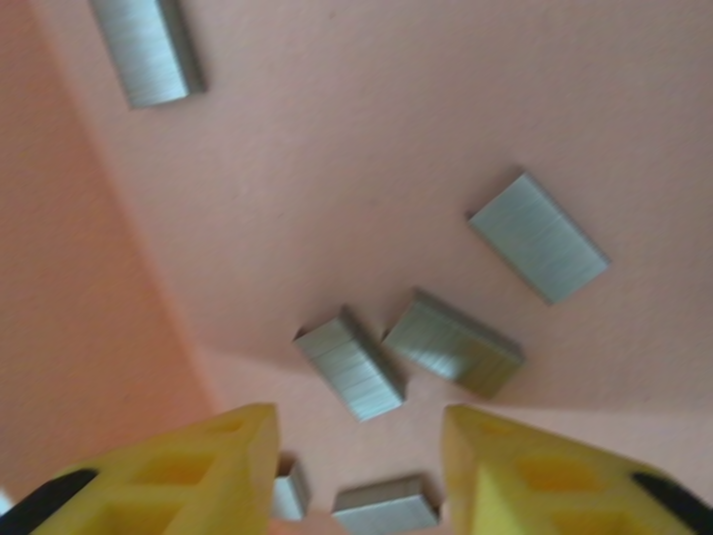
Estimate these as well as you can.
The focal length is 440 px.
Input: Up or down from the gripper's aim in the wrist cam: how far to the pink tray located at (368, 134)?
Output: 5.8 cm up.
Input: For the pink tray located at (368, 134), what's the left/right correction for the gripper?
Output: My estimate is 0.1 cm right.
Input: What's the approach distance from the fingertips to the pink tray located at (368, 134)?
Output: Estimated 1.2 cm.
